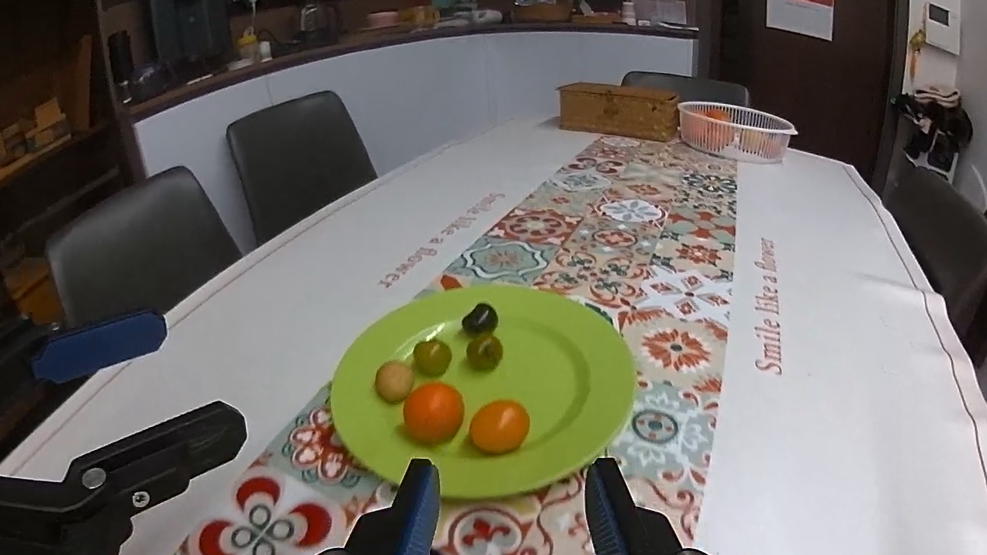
Before the grasp: does the smaller orange at (434, 411) fit within a 2 inches grip aperture?
yes
how far apart the dark small fruit at (481, 320) and the wicker box at (645, 113)
A rough figure will do.
30 inches
